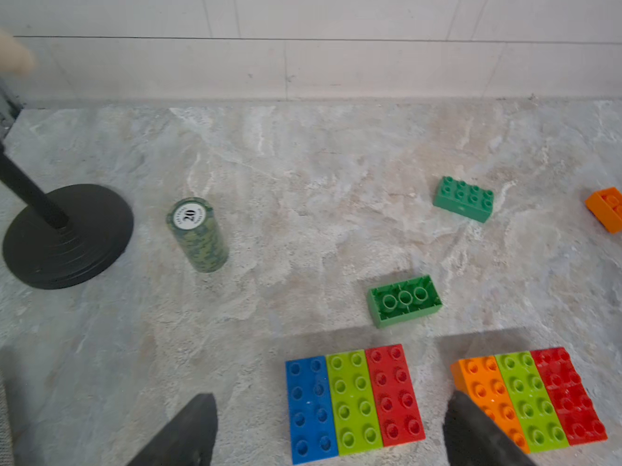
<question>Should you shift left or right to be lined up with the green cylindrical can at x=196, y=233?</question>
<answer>left</answer>
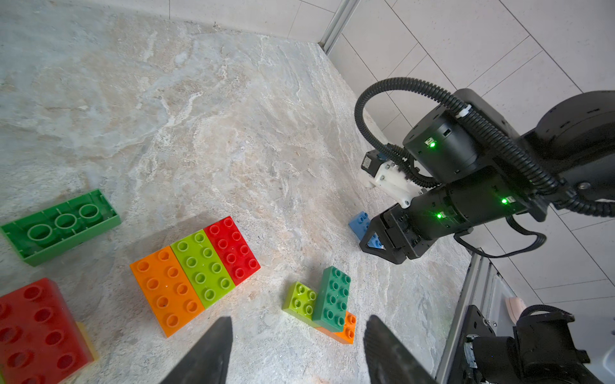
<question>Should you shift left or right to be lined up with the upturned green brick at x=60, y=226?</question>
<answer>left</answer>
